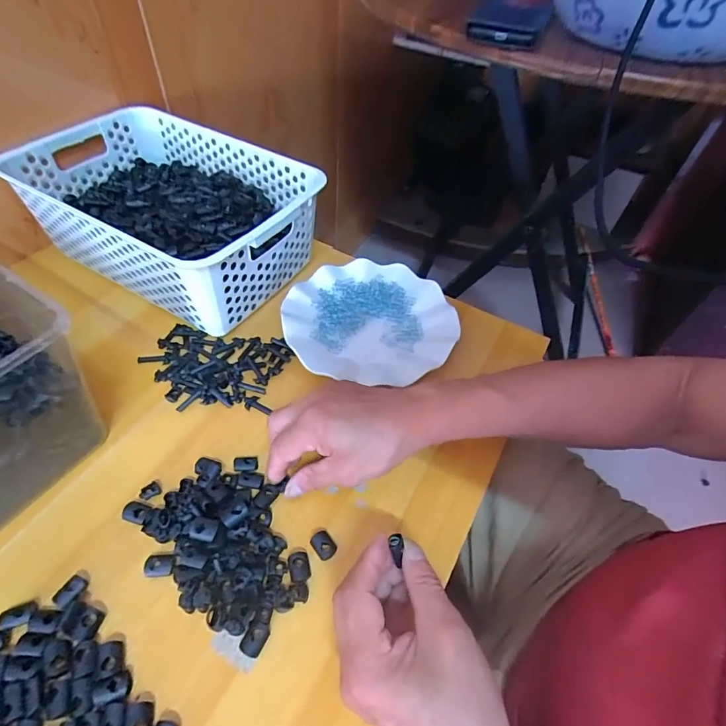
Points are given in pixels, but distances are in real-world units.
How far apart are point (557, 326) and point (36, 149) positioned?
1.301 m

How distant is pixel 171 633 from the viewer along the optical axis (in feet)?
0.983

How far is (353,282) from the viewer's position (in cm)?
51.2

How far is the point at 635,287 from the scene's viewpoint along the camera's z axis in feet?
4.420

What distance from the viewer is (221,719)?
0.274 metres

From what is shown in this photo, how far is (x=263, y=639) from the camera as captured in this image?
0.297 meters

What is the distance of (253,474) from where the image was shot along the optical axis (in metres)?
0.371

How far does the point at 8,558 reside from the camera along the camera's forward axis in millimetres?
319

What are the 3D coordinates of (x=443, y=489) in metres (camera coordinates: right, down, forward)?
(0.070, 0.111, 0.378)

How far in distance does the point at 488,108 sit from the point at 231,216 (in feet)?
2.389

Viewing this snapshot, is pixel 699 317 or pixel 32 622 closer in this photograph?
pixel 32 622

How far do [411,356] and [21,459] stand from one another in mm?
337

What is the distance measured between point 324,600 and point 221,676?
8.0 centimetres

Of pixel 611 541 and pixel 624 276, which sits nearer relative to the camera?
pixel 611 541

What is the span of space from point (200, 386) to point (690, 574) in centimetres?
40.8

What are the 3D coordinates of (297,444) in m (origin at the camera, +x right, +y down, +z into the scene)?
(-0.049, 0.061, 0.326)

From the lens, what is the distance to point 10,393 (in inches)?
12.72

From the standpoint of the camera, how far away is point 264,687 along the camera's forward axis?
285 mm

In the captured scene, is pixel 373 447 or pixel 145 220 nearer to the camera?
pixel 373 447

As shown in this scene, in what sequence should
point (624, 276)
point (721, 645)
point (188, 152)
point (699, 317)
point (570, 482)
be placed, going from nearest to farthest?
point (721, 645) < point (570, 482) < point (188, 152) < point (699, 317) < point (624, 276)

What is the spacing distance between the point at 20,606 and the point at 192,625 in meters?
0.120

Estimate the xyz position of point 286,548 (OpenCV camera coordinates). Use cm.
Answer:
(-5.9, 14.3, 33.4)

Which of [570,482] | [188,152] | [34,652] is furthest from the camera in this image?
[188,152]
